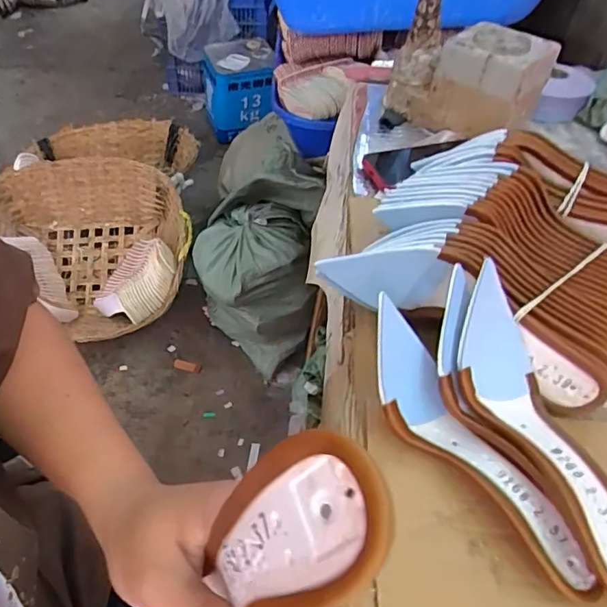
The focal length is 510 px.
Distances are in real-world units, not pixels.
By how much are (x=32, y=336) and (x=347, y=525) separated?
27.9 cm

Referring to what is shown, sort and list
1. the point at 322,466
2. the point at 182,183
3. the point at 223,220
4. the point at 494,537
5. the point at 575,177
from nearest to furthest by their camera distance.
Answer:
the point at 322,466 → the point at 494,537 → the point at 575,177 → the point at 223,220 → the point at 182,183

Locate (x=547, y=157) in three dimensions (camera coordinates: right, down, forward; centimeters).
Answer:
(25.6, -15.8, 61.8)

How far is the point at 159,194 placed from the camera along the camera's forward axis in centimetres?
149.3

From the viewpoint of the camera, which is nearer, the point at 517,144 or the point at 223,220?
the point at 517,144

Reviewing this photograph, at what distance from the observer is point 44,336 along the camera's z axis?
0.340 meters

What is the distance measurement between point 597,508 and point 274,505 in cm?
28.9

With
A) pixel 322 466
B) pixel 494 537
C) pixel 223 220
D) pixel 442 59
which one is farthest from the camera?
pixel 223 220

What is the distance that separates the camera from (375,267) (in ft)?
1.490

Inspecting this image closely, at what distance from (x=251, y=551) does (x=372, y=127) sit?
703mm

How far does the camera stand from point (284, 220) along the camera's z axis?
3.941ft

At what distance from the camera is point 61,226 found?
151.0 centimetres

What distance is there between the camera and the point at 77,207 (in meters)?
1.508

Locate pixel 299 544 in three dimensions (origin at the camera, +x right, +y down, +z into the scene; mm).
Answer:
(-3, 75, 156)

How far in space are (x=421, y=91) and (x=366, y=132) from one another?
0.101 metres

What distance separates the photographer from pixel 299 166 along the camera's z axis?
1198 mm

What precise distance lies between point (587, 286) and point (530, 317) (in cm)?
9.3

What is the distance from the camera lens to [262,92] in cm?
199.2

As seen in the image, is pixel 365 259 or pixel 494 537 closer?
pixel 494 537

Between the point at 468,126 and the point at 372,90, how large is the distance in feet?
0.612

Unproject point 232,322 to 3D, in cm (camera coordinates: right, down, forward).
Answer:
(-19.5, 5.0, 129.7)

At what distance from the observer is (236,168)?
1.598m

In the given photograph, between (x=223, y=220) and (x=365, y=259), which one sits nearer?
(x=365, y=259)
